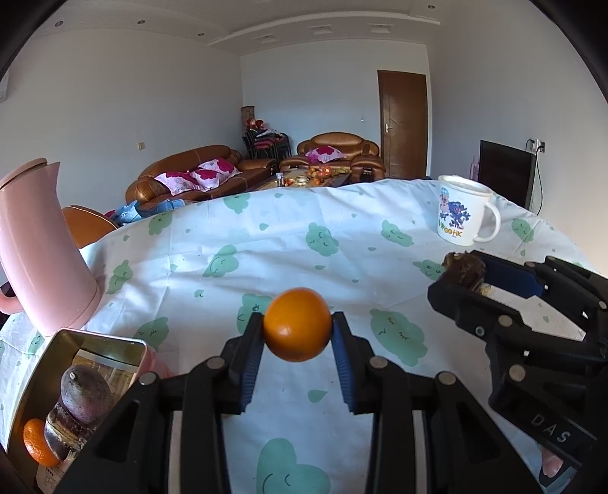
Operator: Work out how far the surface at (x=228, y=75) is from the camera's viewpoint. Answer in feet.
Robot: About 10.4 ft
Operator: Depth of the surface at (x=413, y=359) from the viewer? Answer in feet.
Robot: About 0.5 ft
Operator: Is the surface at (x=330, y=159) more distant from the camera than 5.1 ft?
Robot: Yes
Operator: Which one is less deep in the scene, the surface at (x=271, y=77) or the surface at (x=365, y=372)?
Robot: The surface at (x=365, y=372)
